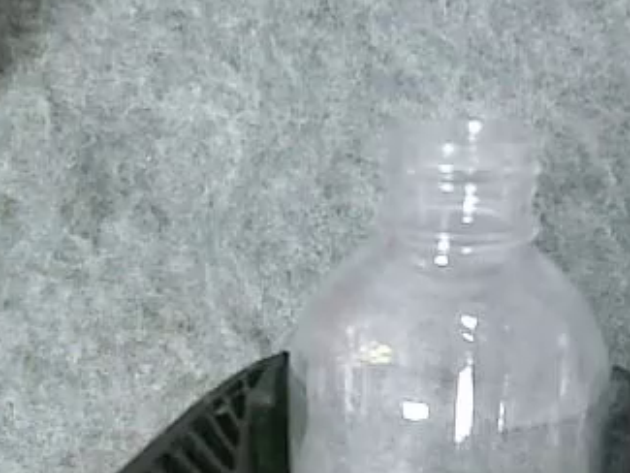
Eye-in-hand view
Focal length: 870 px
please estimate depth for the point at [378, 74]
about 0.188 m
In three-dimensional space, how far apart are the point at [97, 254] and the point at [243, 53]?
about 0.053 m
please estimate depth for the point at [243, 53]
about 0.193 m
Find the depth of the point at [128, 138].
about 0.193 m
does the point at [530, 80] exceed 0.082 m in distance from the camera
yep
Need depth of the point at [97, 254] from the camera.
about 0.190 m
